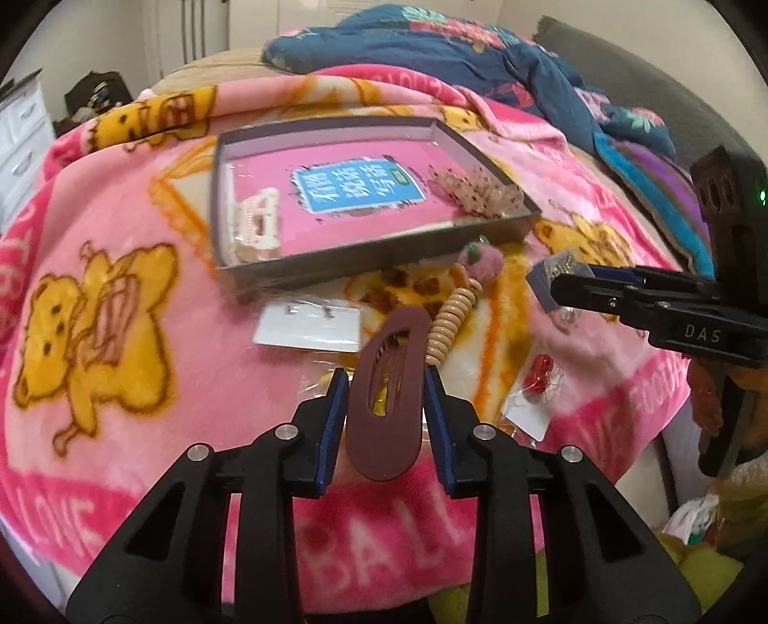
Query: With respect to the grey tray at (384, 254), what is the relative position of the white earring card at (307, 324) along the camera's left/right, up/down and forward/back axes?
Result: 48 mm to the left, 49 mm down, 37 mm back
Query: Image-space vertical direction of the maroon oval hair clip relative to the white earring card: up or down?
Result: down
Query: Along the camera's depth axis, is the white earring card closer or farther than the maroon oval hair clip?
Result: farther
